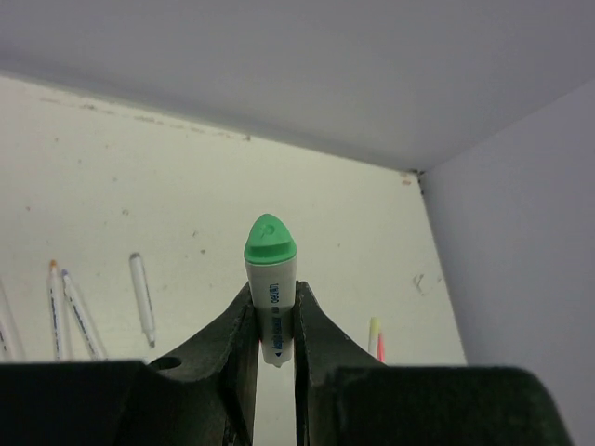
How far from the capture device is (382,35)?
484 millimetres

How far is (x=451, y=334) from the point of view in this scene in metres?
0.730

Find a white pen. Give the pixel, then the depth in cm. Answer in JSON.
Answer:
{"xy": [272, 311], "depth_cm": 11.4}

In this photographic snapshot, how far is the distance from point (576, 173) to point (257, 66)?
59.6cm

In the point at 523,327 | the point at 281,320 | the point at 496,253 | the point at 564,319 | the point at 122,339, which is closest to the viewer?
the point at 281,320

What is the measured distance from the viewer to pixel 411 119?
0.681 meters

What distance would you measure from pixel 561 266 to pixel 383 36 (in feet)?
1.722

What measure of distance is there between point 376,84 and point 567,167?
15.84 inches

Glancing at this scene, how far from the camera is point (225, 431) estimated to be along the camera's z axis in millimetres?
61

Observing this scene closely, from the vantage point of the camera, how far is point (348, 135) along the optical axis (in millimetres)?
700

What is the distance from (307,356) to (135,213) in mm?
437

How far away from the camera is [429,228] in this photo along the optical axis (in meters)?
0.821

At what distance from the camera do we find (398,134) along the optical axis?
72.4 cm

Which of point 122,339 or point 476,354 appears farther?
point 476,354

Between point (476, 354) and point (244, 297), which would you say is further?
point (476, 354)

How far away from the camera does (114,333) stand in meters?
0.396

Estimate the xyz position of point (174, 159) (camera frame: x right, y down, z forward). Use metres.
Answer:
(-0.183, -0.094, 0.514)

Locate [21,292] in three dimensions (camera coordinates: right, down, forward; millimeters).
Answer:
(-285, 67, 362)

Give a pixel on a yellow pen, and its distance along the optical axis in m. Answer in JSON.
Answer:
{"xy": [374, 333], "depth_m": 0.612}
